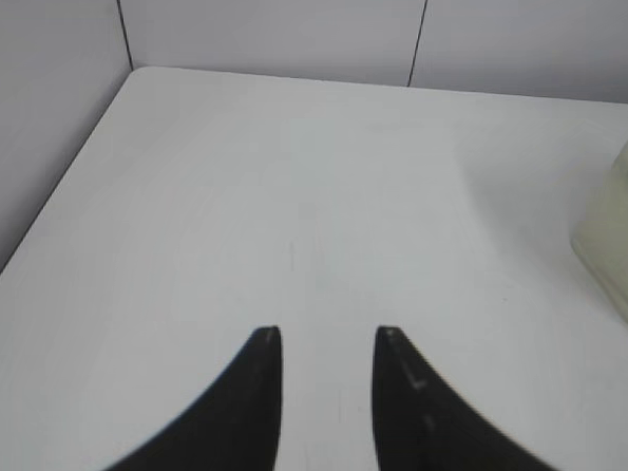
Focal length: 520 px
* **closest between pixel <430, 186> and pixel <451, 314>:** Pixel <451, 314>
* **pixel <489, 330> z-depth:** 40.9 centimetres
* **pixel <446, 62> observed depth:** 68.0 centimetres
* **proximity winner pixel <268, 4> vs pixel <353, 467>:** Pixel <353, 467>
